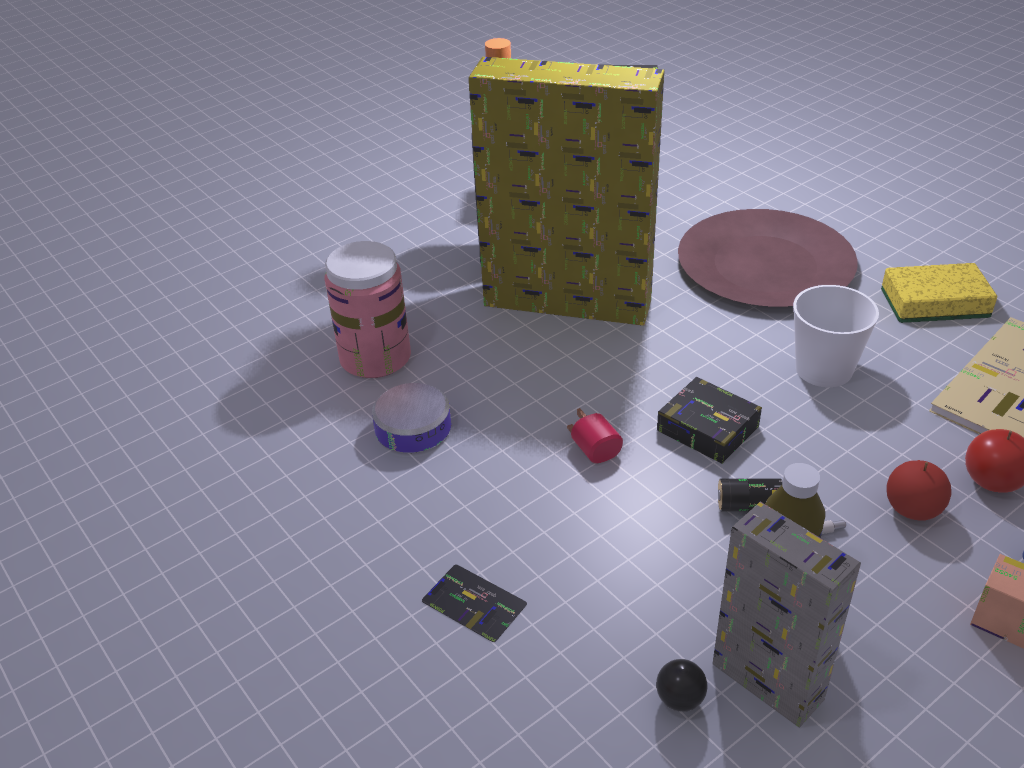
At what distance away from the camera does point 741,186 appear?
1559 mm

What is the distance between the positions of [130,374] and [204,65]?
904 millimetres

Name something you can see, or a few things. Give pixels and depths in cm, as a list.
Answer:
- box (782, 611): 82.5 cm
- charger (596, 437): 111.3 cm

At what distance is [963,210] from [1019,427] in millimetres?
465

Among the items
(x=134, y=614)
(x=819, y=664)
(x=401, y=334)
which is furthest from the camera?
(x=401, y=334)

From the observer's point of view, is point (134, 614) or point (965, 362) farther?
point (965, 362)

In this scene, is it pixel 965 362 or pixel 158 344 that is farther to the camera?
pixel 158 344

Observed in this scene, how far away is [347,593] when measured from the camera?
1.012m

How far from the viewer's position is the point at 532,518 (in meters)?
1.076

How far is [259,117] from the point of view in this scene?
70.56 inches

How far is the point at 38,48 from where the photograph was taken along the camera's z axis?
2.057 m

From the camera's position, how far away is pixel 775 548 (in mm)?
801

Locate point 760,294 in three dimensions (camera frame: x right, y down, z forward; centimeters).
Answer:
(31.3, -11.3, 133.8)

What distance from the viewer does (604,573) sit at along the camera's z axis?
1018 mm

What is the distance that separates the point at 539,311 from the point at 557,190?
0.178 meters

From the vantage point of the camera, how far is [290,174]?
163.8 centimetres

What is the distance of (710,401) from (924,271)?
0.375 m

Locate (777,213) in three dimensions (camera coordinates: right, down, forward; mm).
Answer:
(366, -235, 1468)
